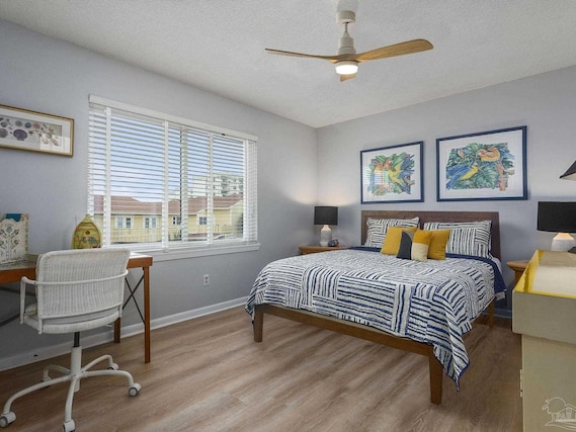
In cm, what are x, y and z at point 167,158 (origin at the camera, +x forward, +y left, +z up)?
(333, 126, 60)

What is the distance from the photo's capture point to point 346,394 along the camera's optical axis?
2.08 metres

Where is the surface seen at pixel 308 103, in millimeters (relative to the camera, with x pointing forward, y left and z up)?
(4150, -255, 1431)

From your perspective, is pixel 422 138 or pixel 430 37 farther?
pixel 422 138

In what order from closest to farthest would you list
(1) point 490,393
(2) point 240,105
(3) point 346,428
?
(3) point 346,428
(1) point 490,393
(2) point 240,105

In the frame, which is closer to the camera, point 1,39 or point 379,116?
point 1,39

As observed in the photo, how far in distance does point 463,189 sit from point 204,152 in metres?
3.08

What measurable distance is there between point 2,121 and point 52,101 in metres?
0.39

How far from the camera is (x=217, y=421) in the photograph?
1.78 meters

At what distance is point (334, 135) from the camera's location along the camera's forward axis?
16.8 feet

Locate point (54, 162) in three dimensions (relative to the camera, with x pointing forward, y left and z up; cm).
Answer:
(255, 189, 43)

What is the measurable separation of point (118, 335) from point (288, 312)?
4.98ft

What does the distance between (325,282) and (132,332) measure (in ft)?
6.22

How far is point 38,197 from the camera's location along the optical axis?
2.47 m

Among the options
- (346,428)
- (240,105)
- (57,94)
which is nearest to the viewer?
(346,428)

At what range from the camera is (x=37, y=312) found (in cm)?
173

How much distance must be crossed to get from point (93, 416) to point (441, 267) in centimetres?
269

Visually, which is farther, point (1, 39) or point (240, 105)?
point (240, 105)

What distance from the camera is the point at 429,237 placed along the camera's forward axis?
3321 millimetres

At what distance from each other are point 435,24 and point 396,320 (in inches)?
85.8

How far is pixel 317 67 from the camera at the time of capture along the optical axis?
122 inches

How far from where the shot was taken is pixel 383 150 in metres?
4.58

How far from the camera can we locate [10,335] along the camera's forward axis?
2.32 meters
